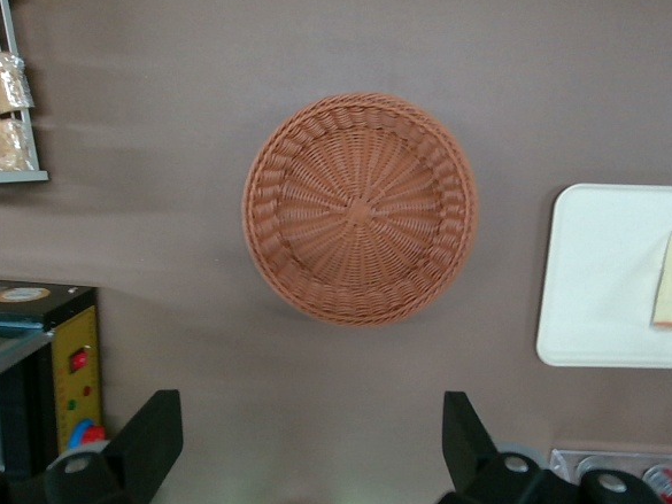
Need depth of the spot at pixel 265,289 from the camera. Tell me briefly.
0.639 meters from the camera.
Is the spot at pixel 114,408 or the spot at pixel 631,493 the nearer one? Tell me briefly.
Closer: the spot at pixel 631,493
Determine whether the spot at pixel 89,144 is positioned farther from the camera than the spot at pixel 113,487.
Yes
Distance of the spot at pixel 265,289 relative to the spot at pixel 113,487? Tell me briefly.
Somewhere around 0.543 meters.
How far away does the spot at pixel 380,188 sit from the point where this was shot? Tell me briefly.
I'd say 0.589 meters.
Report the depth value at the spot at pixel 279,358. Tell me briefly.
0.660 meters or so.
Please determine how far apart the spot at pixel 114,408 and the spot at pixel 89,144 are. Tell me briefly.
My estimate is 0.390 meters.
